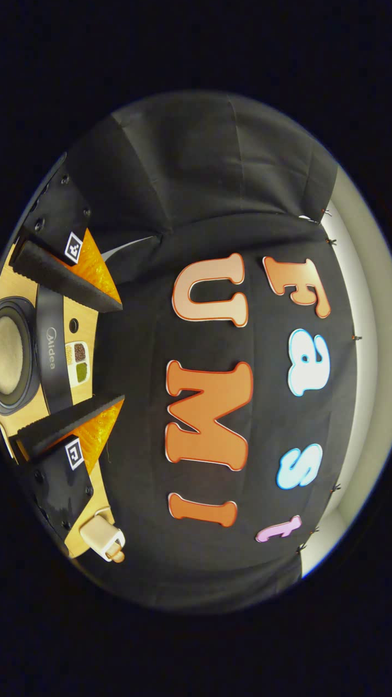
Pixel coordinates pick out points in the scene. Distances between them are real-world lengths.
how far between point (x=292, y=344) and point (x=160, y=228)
31.7 inches

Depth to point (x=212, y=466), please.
19.2 inches

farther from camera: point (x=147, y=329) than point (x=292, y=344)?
yep

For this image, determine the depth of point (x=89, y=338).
23.6 inches

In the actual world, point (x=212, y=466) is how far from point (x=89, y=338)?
28.4 inches

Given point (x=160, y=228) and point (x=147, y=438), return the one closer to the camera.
point (x=147, y=438)

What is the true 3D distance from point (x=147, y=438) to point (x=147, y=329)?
15.7 inches

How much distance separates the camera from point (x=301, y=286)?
20.9 inches

